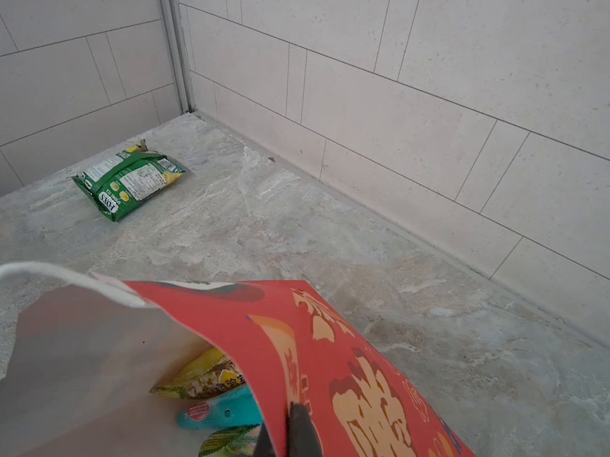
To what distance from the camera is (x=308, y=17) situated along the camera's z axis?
0.497 metres

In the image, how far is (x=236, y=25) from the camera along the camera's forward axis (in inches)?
23.35

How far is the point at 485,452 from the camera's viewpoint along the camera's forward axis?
0.337 meters

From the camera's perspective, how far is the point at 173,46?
2.308 ft

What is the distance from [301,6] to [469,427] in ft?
1.856

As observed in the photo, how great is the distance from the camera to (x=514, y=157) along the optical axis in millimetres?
417

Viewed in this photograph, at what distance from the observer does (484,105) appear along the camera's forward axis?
16.16 inches

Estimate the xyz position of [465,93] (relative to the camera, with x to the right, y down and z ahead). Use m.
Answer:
(0.197, -0.155, 0.417)

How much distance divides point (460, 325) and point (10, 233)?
2.221 ft

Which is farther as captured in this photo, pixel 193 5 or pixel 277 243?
pixel 193 5

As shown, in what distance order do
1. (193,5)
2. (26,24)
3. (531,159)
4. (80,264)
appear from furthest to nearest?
(193,5), (26,24), (80,264), (531,159)

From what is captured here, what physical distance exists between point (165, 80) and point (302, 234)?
50.9cm

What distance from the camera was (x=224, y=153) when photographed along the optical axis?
0.653 meters

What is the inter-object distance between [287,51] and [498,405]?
56.1cm

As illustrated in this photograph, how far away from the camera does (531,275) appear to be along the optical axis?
0.477 metres

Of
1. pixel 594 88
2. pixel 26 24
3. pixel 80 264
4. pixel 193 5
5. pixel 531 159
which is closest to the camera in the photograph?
pixel 594 88

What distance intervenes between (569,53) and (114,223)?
2.017 feet

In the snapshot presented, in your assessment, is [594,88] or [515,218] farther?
[515,218]

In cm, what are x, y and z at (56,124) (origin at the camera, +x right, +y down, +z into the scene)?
(-48.6, -19.0, 60.5)

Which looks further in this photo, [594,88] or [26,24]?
[26,24]

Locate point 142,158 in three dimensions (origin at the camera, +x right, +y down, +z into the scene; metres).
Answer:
(-0.291, -0.115, 0.554)

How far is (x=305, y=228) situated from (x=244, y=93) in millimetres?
324

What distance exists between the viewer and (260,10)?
544 millimetres
